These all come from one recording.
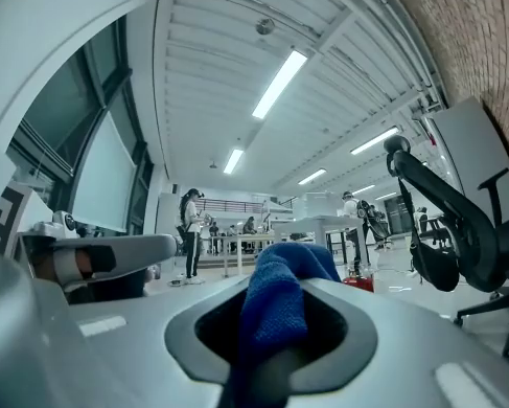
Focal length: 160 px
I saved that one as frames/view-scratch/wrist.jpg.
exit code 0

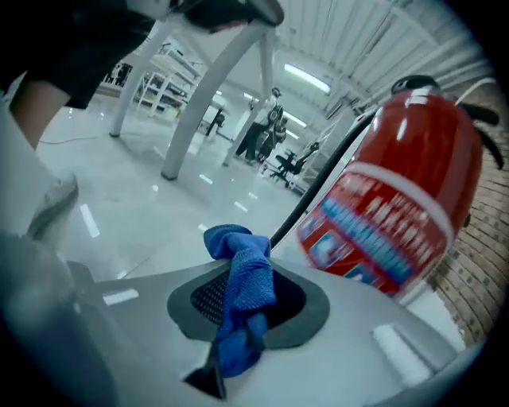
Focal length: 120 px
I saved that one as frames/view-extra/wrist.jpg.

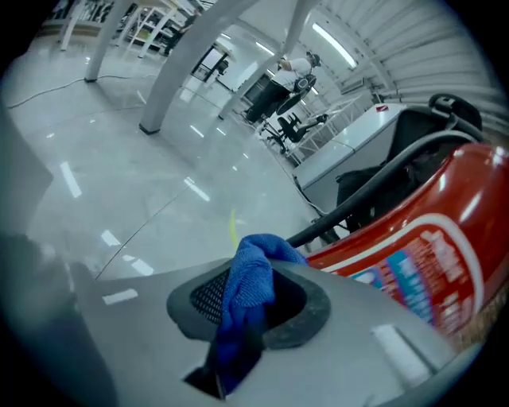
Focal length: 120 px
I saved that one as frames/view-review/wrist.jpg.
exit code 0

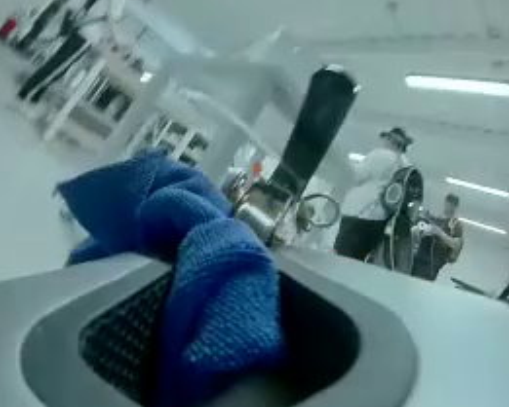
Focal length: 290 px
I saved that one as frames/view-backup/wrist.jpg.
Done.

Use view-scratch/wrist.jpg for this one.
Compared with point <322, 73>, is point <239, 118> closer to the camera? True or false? false
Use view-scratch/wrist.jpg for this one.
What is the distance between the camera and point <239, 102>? 2.52m
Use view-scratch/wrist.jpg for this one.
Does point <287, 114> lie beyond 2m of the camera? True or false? true
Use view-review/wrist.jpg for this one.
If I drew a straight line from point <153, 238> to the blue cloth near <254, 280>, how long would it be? 0.21m
